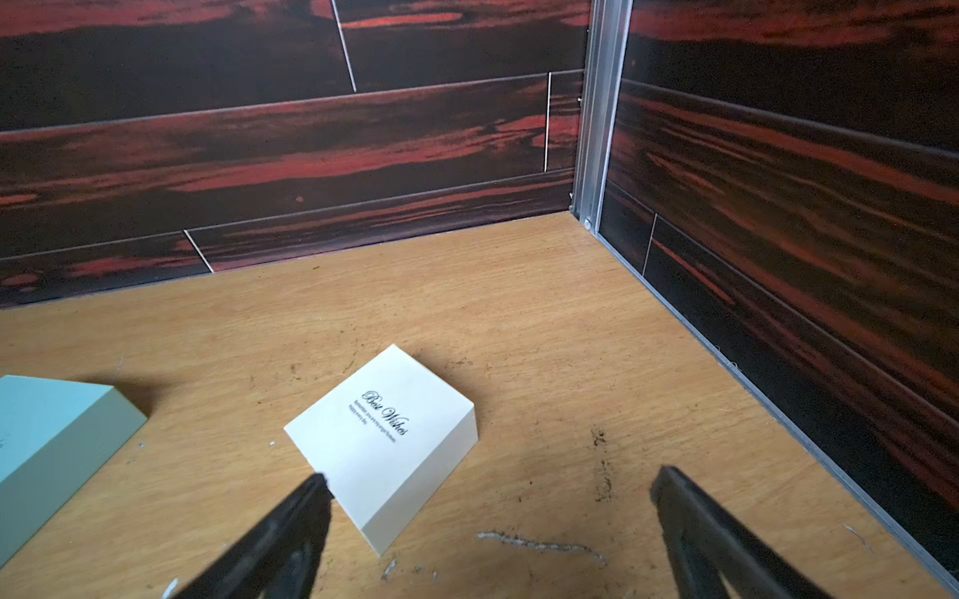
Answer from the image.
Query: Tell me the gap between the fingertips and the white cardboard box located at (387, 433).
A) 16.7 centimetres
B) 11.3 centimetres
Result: B) 11.3 centimetres
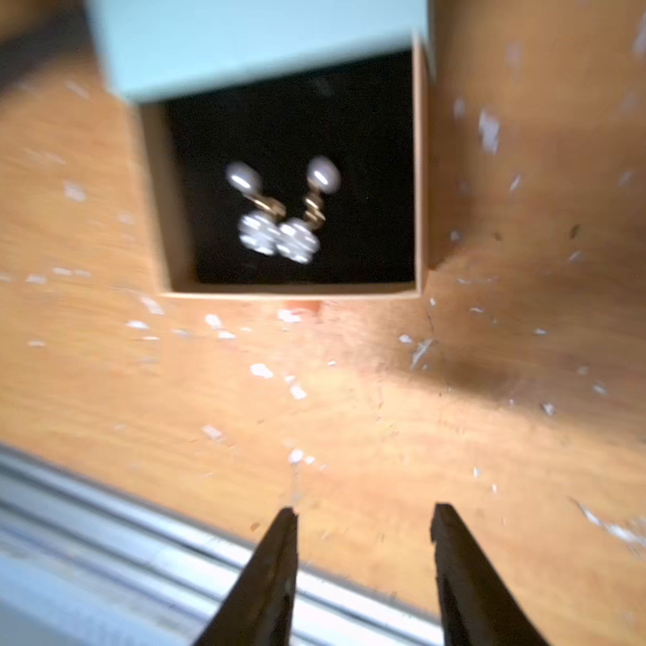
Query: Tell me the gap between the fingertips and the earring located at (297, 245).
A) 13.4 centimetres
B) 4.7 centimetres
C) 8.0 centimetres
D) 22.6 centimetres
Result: C) 8.0 centimetres
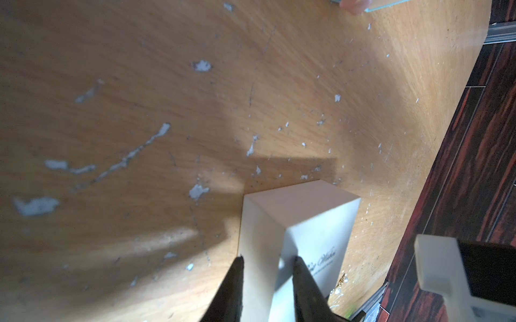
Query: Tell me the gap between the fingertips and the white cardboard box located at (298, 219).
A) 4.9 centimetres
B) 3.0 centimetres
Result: B) 3.0 centimetres
